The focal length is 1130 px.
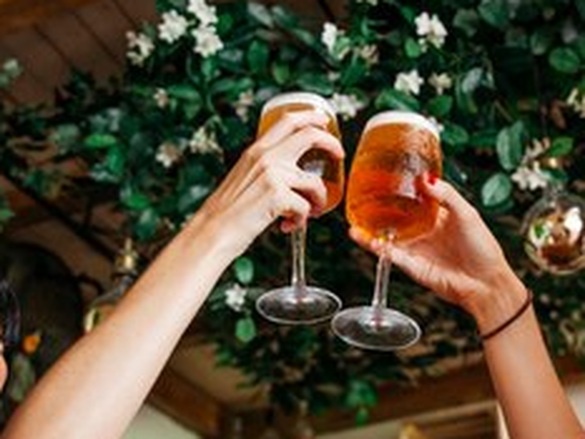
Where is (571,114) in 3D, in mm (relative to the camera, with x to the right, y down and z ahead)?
(592, -224, 2361)

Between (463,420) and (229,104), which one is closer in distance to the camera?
(229,104)

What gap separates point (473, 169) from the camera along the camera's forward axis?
2335 mm

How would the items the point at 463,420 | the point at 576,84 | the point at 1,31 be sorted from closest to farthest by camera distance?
the point at 576,84 → the point at 1,31 → the point at 463,420

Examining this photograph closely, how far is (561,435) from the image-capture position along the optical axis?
1213 millimetres

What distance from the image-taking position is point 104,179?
2488 mm

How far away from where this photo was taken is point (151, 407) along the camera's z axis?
451cm

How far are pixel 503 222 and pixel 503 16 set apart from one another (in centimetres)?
46

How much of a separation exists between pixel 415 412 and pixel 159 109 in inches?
98.0

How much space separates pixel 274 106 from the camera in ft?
4.33

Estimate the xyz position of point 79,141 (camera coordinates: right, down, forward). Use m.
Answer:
(-0.50, -0.18, 2.70)

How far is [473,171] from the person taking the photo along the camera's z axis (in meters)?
2.32

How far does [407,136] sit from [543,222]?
869 mm

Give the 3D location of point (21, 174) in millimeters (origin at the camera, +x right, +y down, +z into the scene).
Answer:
(-717, -120, 3070)

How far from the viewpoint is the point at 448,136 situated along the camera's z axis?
2192 mm

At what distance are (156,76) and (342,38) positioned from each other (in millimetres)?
477

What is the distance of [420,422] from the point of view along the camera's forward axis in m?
4.26

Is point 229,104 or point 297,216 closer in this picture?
point 297,216

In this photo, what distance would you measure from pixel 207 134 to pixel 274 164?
4.08 feet

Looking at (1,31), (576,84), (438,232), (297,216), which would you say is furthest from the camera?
(1,31)

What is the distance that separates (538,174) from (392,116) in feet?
3.17

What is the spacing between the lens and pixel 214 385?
4783 mm
